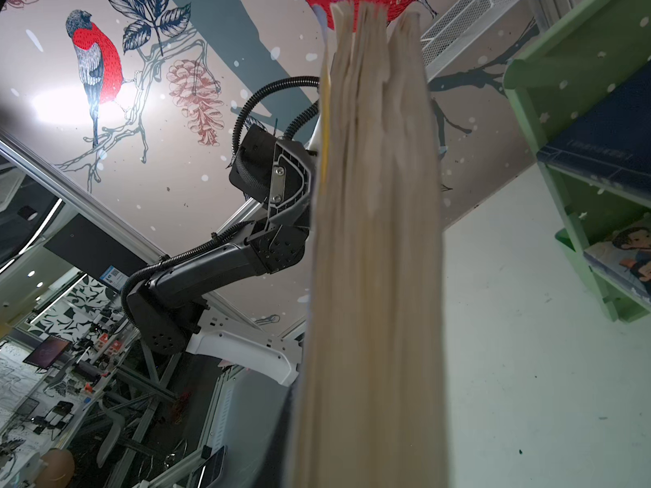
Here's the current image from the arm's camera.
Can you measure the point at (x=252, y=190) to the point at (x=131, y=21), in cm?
50.1 centimetres
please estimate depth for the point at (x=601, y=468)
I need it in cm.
30.7 centimetres
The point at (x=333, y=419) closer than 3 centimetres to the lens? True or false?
False
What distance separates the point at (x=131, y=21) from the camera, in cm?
52.6 centimetres
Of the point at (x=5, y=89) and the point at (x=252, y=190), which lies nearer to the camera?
The point at (x=252, y=190)
